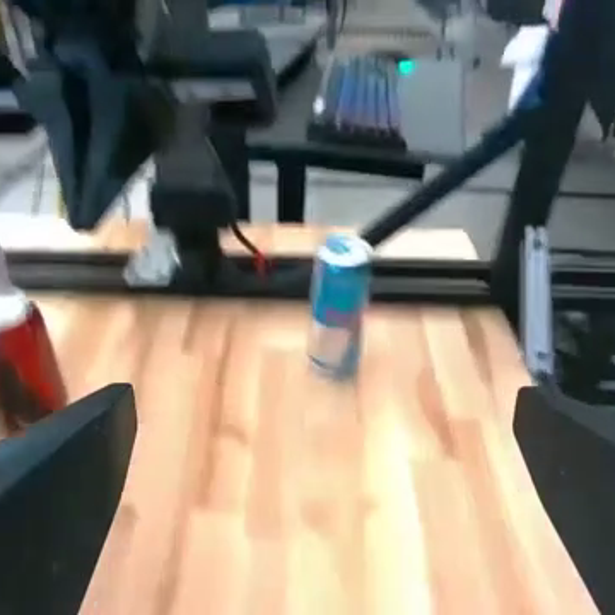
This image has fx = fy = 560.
Q1. Measure the width of the silver-and-blue can at column 337, row 289 from the image. Answer in centimetres. A rough figure will do. Don't use digits.
A1. Five centimetres.

Q2. Out of the red can at column 4, row 330 and the silver-and-blue can at column 337, row 289, which one is the farther away?
A2. The silver-and-blue can.

Q3. real length of the silver-and-blue can at column 337, row 289? Answer in centimetres. A rough figure will do. Don't use digits.
A3. Fourteen centimetres.

